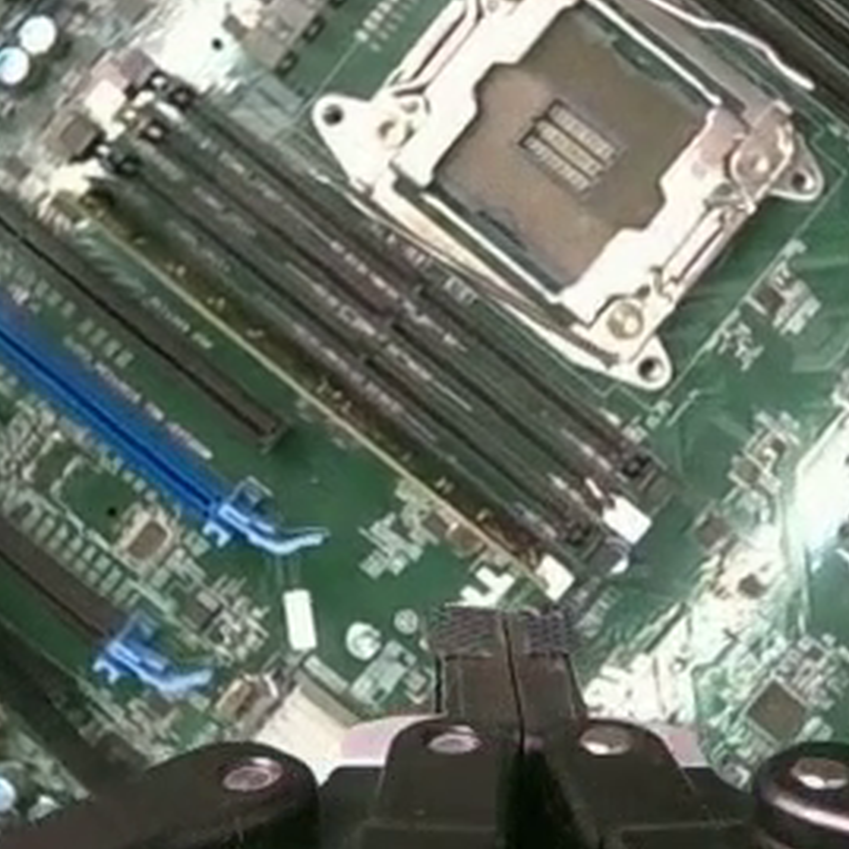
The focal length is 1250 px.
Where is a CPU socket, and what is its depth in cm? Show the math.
Position in the image: (575, 146)
Endpoints: (429, 28), (715, 257)
Size in pixels = √((715 − 429)² + (257 − 28)²) = 366 px
Actual size ≈ 8.4 cm
Distance from the camera = focal length × actual size / size in pixels = 1250 × 8.4 / 366 = 28.7 cm
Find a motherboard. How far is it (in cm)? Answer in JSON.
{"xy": [386, 187], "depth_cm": 29.2}
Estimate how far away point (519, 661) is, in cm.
13.7
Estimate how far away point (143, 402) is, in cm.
29.6
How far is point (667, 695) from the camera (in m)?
0.29
